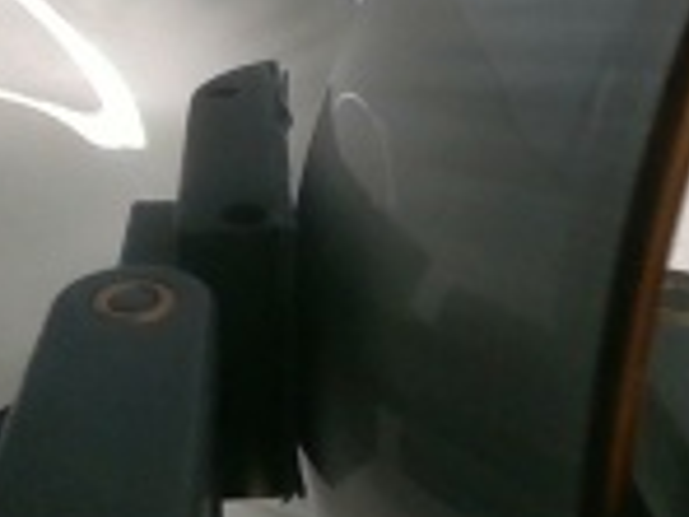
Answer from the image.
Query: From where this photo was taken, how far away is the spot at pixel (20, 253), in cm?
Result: 16.3 cm.
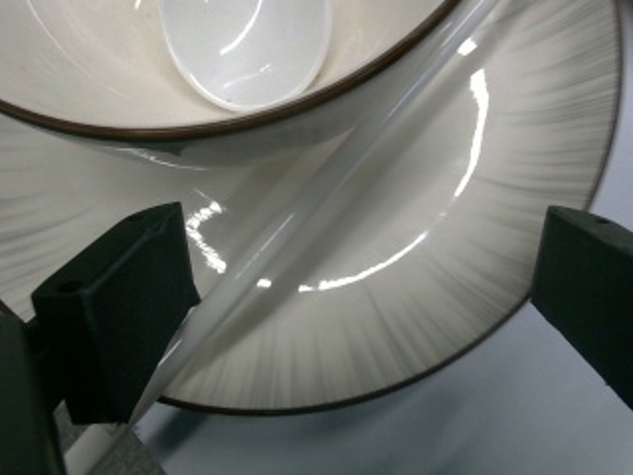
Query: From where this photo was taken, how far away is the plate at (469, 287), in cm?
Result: 11.1 cm.
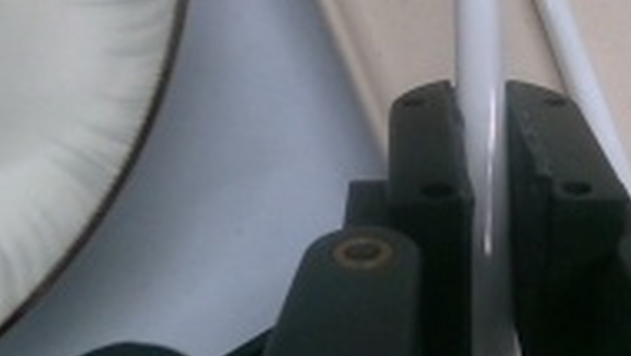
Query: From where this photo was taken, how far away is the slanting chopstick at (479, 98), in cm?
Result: 10.0 cm.
